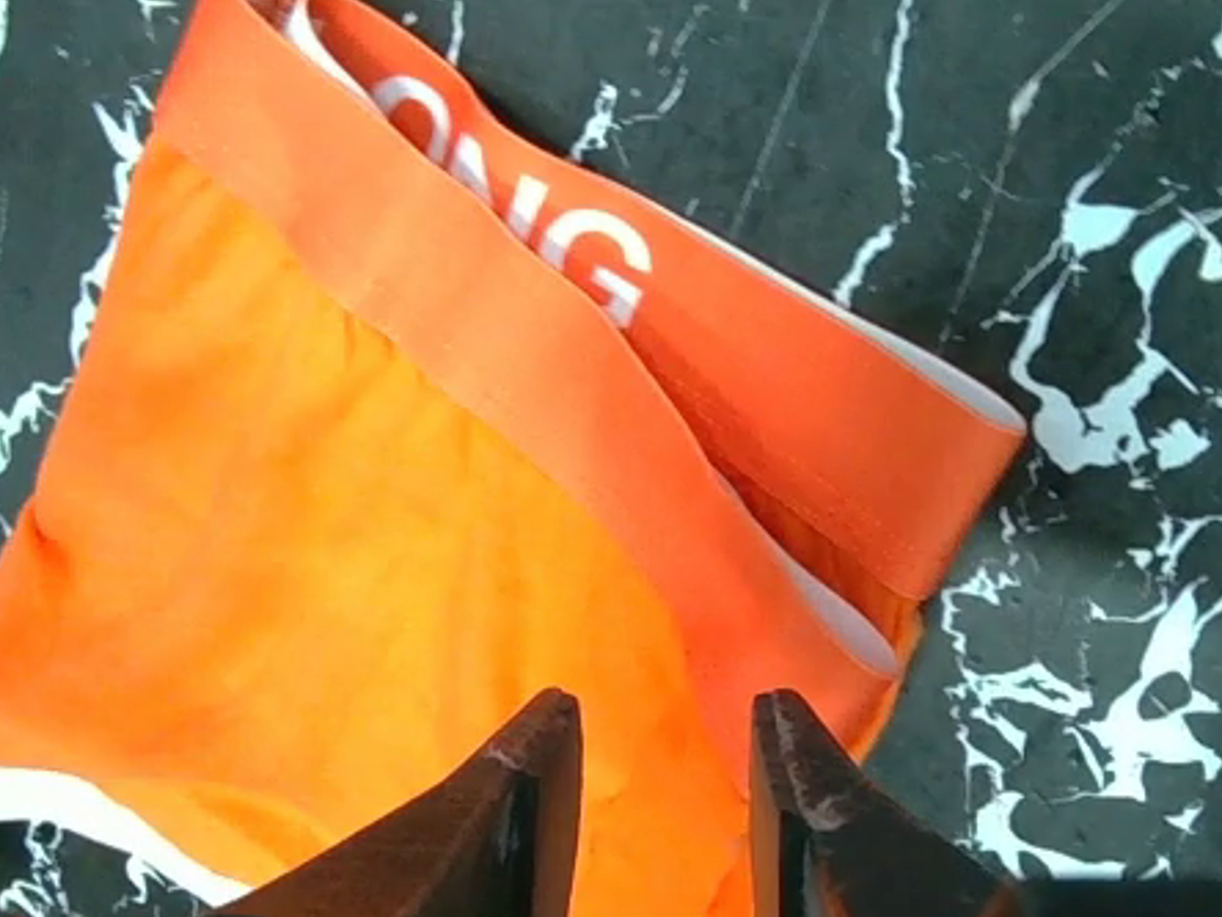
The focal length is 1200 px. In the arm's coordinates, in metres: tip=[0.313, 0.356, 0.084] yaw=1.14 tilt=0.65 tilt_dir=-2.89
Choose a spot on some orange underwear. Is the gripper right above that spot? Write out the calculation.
Orange underwear: pixel (488, 452)
Where the gripper would land: (794, 586)
Offset right in the picture ≈ -0.063 m
Offset up in the picture ≈ 0.013 m
Picture right, in the arm's axes = (cos(yaw), sin(yaw)) = (cos(1.14), sin(1.14)) = (0.418, 0.909)
Picture up, in the arm's axes = (-sin(yaw), cos(yaw)) = (-0.909, 0.418)
Move = offset right × picture right + offset up × picture up = -0.063 × (0.418, 0.909) + 0.013 × (-0.909, 0.418) = (-0.038, -0.052) m
New position = tip + move = (0.313, 0.356) + (-0.038, -0.052) = (0.275, 0.304) m
Distance to move = √((-0.038)² + (-0.052)²) = 0.064 m
Lined up (within 0.02 m)? 0.064 ≥ 0.02, so no
